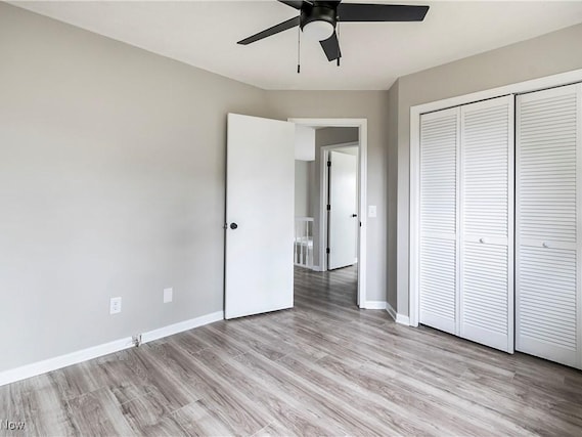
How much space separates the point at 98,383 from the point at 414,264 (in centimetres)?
256

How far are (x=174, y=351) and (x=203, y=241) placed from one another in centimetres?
95

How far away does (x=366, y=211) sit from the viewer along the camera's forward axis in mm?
3360

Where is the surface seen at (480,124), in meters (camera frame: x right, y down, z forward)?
(1.50, -0.74, 2.44)

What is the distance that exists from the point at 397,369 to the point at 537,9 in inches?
96.4

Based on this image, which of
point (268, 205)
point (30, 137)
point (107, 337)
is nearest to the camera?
point (30, 137)

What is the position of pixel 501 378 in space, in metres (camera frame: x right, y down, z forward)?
(1.36, 1.03, 1.99)

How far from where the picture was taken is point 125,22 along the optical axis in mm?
2113

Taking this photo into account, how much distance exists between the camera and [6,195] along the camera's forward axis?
6.21 ft

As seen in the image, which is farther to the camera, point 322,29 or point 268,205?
point 268,205

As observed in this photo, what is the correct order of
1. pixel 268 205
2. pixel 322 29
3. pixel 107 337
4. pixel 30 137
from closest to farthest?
pixel 322 29 → pixel 30 137 → pixel 107 337 → pixel 268 205

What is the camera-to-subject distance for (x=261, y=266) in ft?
10.3

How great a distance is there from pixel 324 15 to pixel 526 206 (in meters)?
1.96

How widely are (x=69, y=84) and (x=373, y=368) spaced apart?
2.82 metres

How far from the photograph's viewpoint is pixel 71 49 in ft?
6.98

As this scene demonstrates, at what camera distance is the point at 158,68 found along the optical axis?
256 centimetres

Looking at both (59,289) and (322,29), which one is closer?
(322,29)

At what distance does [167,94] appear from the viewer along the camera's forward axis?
2610mm

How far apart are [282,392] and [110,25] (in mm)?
2659

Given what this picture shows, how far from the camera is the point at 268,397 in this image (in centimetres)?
180

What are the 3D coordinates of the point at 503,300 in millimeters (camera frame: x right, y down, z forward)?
(1619, 622, 2346)

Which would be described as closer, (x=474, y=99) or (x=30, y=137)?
(x=30, y=137)

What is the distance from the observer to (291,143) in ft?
10.7
